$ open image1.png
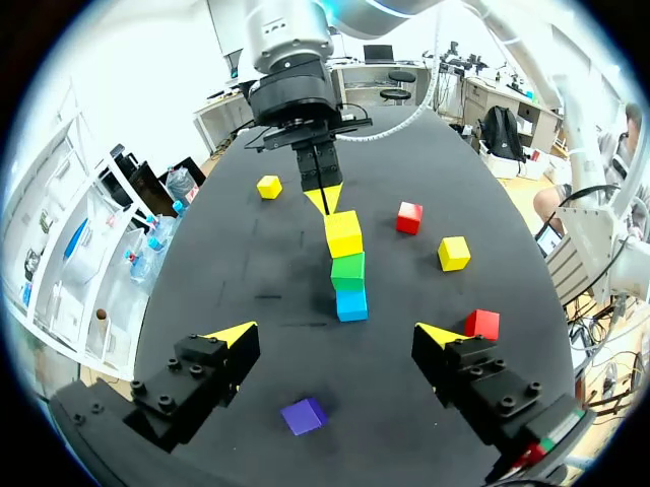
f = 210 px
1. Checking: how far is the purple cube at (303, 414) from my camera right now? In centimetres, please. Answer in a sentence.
As far as I can tell, the purple cube at (303, 414) is 14.8 cm from the camera.
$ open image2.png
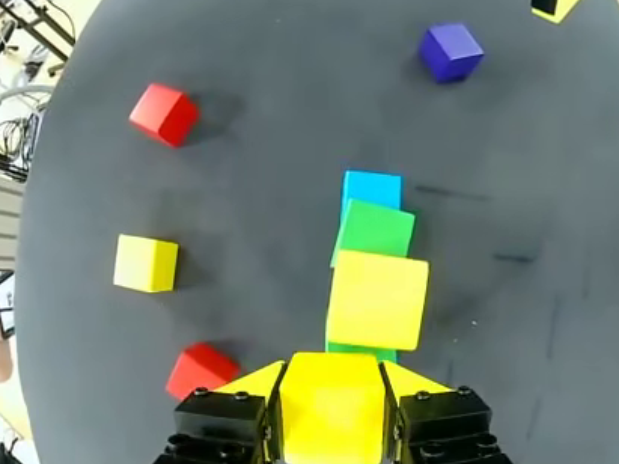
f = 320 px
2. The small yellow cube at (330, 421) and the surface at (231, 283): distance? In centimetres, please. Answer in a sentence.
As the crow flies, the small yellow cube at (330, 421) to the surface at (231, 283) is 12.6 cm.
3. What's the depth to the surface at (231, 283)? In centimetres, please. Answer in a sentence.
The surface at (231, 283) appears at a camera distance of 19.0 cm.
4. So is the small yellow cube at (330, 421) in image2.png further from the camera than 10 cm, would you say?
No.
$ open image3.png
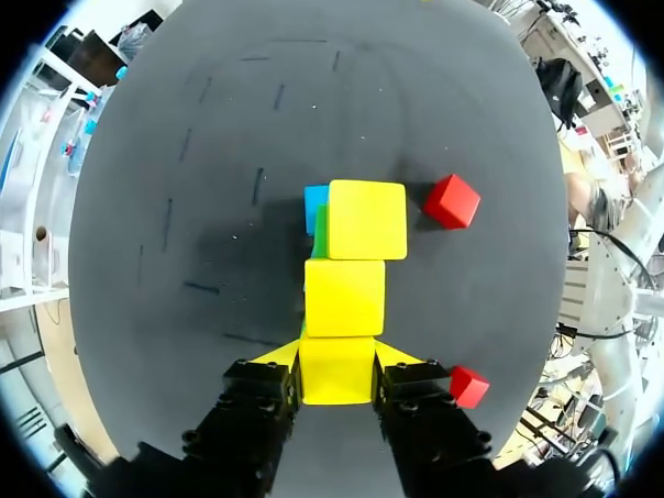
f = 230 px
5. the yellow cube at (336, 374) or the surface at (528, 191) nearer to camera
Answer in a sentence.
Comparing the yellow cube at (336, 374) and the surface at (528, 191), the smaller distance from the camera belongs to the yellow cube at (336, 374).
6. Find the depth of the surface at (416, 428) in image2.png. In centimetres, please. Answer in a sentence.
The picture puts the surface at (416, 428) in image2.png at a depth of 5.7 cm.
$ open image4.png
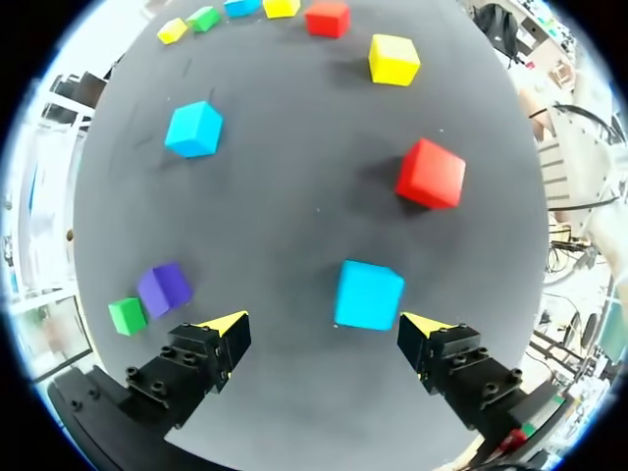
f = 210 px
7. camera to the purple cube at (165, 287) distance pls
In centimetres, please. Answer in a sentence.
The purple cube at (165, 287) sits 11.0 cm from the camera.
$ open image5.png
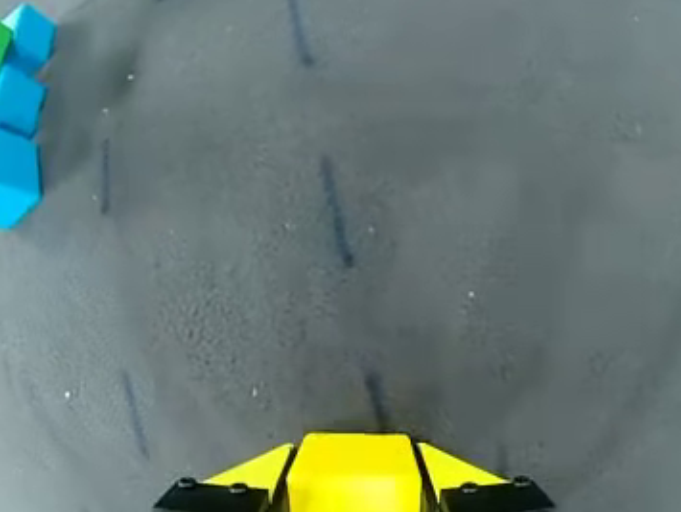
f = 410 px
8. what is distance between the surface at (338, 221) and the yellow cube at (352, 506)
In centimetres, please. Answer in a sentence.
The yellow cube at (352, 506) lies at a distance from the surface at (338, 221) of about 7.7 cm.
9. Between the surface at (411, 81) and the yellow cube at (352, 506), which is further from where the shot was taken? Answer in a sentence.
In terms of distance to the camera, between the yellow cube at (352, 506) and the surface at (411, 81) the larger belongs to the surface at (411, 81).
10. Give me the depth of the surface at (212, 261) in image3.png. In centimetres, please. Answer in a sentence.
From the lens, the surface at (212, 261) in image3.png is about 17.0 cm away.
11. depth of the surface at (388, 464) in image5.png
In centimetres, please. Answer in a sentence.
The surface at (388, 464) in image5.png appears at a camera distance of 8.4 cm.
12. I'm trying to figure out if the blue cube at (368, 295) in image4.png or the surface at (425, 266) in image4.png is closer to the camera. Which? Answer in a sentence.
Between the blue cube at (368, 295) in image4.png and the surface at (425, 266) in image4.png, the lens is nearest to the blue cube at (368, 295) in image4.png.
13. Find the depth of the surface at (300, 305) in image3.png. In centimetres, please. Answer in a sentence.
As far as I can tell, the surface at (300, 305) in image3.png is 17.4 cm from the camera.
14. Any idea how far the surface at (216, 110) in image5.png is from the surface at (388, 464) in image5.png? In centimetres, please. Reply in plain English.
Straight-line distance, the surface at (216, 110) in image5.png to the surface at (388, 464) in image5.png: 12.2 cm.
